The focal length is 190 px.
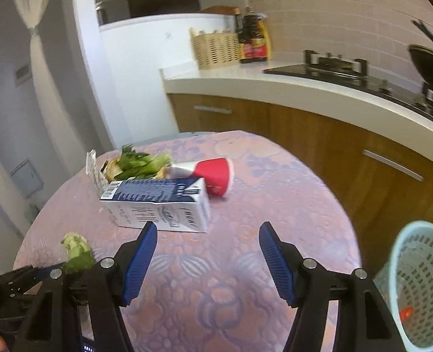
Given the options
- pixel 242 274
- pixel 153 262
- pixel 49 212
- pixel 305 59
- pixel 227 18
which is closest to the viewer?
pixel 242 274

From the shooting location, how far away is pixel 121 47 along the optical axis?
424mm

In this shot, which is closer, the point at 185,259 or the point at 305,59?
the point at 185,259

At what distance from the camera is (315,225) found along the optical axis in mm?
194

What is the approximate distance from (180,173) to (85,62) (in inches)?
19.35

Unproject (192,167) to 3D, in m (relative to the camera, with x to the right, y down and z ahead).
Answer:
(-0.026, -0.009, 0.202)

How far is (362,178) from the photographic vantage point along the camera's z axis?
0.991 feet

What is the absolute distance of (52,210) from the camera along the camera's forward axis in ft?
0.921

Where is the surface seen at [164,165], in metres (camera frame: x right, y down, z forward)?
(-0.082, -0.017, 0.291)

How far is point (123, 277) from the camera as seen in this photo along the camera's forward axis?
6.4cm

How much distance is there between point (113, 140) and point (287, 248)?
59.6 cm

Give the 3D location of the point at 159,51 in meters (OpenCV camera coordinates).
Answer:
(-0.189, -0.425, 0.525)

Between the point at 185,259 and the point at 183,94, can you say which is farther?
the point at 183,94

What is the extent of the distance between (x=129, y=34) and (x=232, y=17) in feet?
1.719

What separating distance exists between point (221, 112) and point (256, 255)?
0.411 metres

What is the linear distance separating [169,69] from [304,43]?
62.8 centimetres

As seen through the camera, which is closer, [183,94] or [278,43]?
[183,94]

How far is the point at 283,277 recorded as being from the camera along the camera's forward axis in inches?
2.88

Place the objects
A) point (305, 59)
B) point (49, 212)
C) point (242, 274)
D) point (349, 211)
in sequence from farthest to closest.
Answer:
point (305, 59) > point (349, 211) > point (49, 212) > point (242, 274)

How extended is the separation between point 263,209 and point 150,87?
1.805ft

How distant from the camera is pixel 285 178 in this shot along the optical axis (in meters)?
0.261

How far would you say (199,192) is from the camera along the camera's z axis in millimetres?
190

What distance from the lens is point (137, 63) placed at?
489 millimetres
